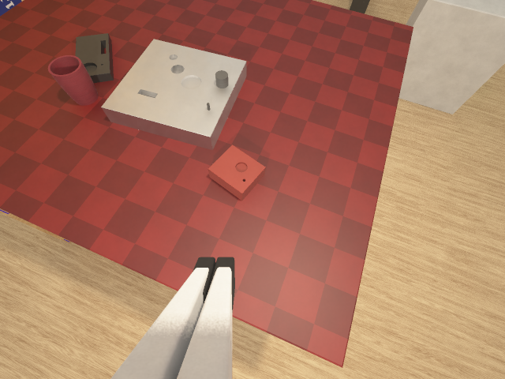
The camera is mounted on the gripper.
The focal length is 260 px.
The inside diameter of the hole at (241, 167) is 2.0 cm.
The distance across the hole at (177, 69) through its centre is 2.5 cm.
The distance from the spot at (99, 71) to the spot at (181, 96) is 19.9 cm.
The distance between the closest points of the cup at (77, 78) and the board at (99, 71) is 1.4 cm.
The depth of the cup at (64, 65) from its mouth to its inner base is 6.7 cm.
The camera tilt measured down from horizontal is 63 deg.
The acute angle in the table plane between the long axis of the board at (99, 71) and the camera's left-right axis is 75 deg.
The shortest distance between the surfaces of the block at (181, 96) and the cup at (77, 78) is 5.0 cm.
